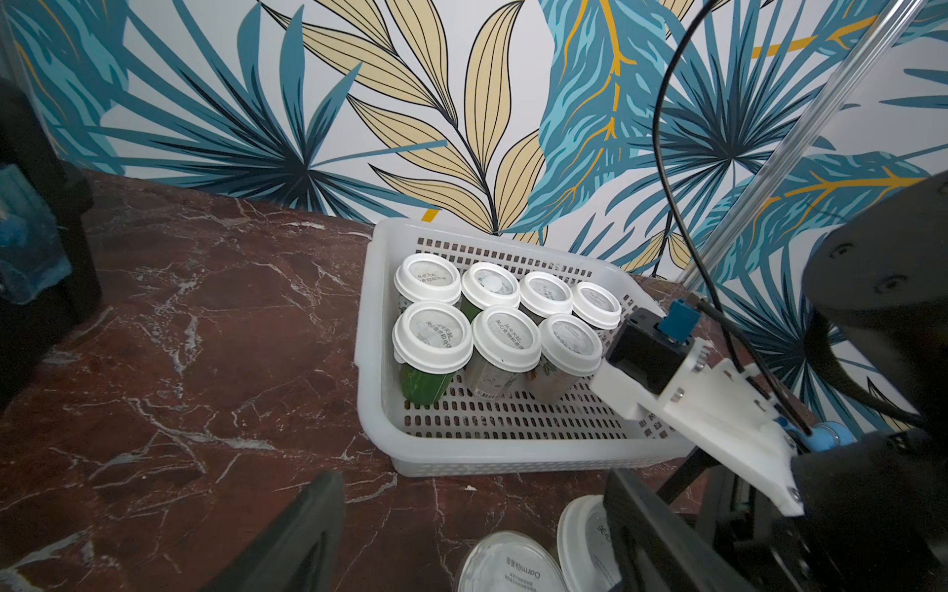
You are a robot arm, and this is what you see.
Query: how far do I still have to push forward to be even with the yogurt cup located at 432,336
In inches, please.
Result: 7.4
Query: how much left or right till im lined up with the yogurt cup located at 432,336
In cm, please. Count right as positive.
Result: -3.6
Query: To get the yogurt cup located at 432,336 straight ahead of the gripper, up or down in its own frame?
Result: down
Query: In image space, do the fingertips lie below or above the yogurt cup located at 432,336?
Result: below
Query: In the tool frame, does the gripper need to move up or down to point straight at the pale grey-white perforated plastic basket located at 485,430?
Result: down
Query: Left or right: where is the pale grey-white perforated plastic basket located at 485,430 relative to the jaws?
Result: right
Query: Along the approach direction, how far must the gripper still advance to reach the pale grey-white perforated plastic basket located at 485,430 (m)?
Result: 0.174
